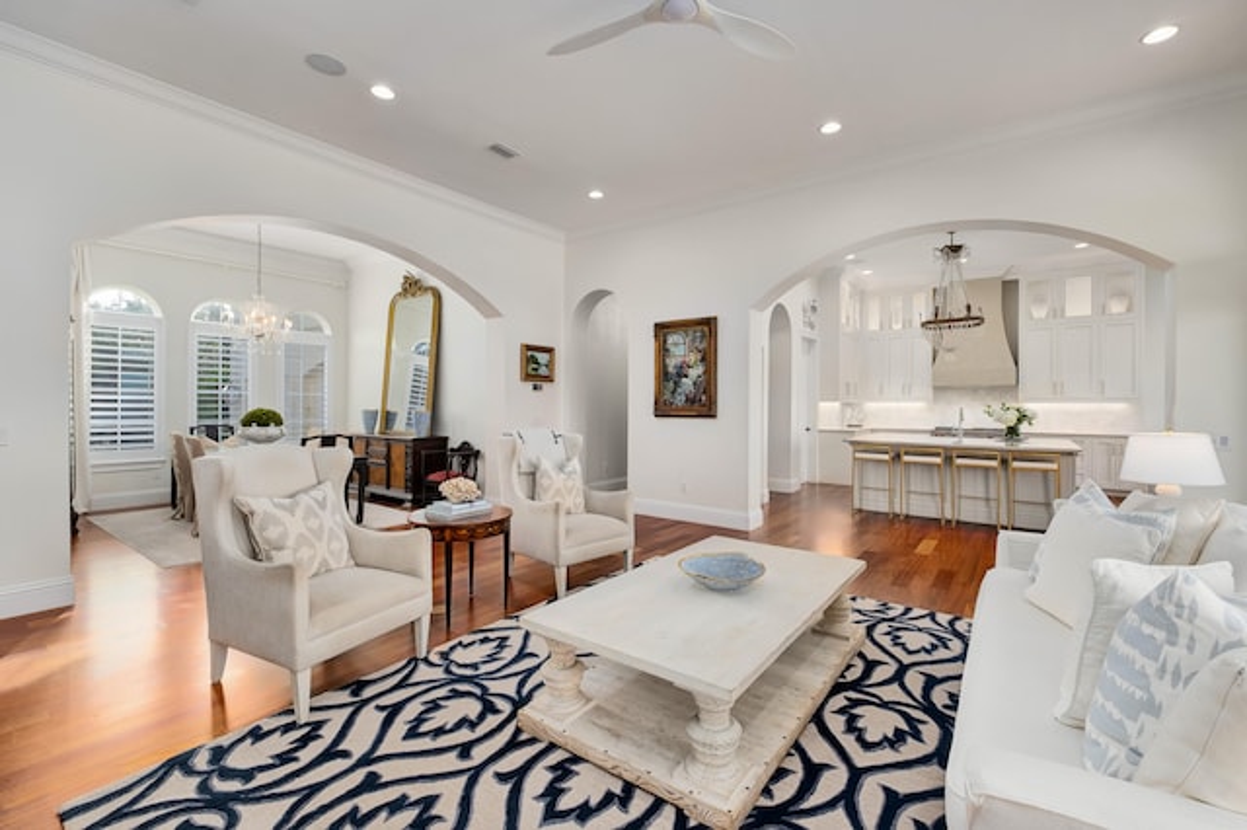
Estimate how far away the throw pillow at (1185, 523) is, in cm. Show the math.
Endpoints: (1119, 508), (1223, 508)
True size ≈ 34.7 cm
Size in pixels = 1223 − 1119 = 104 px
Focal length ≈ 570 px
Distance = focal length × true size / size in pixels = 570 × 34.7 / 104 = 190.2 cm
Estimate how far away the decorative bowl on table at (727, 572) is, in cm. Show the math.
Endpoints: (681, 569), (765, 569)
True size ≈ 35.5 cm
Size in pixels = 765 − 681 = 84 px
Distance = focal length × true size / size in pixels = 570 × 35.5 / 84 = 240.9 cm
